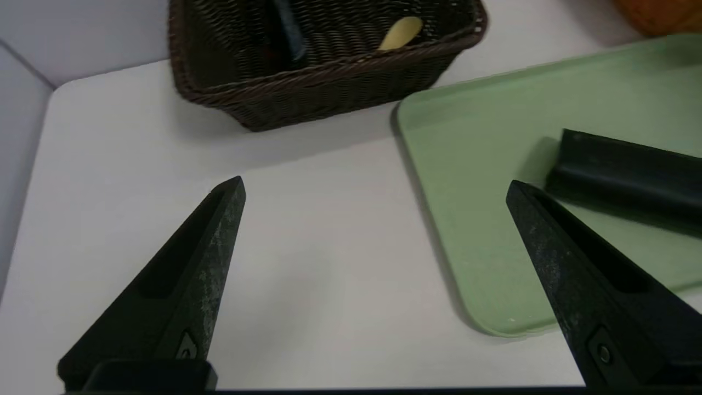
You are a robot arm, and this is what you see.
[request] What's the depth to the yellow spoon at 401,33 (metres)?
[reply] 0.431 m
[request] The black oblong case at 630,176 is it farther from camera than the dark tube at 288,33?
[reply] No
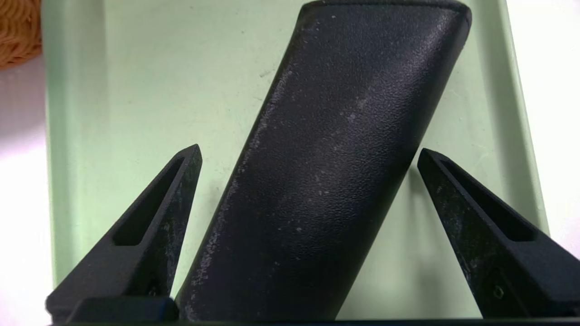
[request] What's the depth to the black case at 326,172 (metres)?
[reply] 0.111 m
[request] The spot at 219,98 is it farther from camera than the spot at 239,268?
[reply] Yes
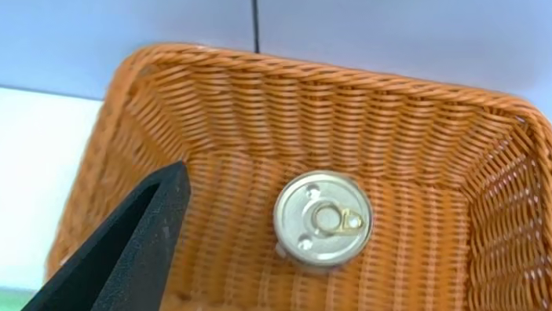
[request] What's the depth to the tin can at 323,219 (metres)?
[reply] 0.342 m
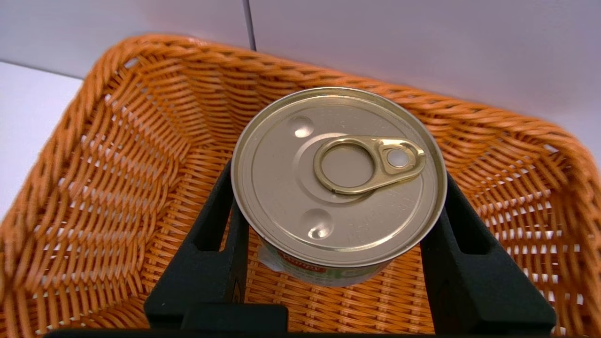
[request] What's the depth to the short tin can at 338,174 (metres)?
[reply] 0.093 m
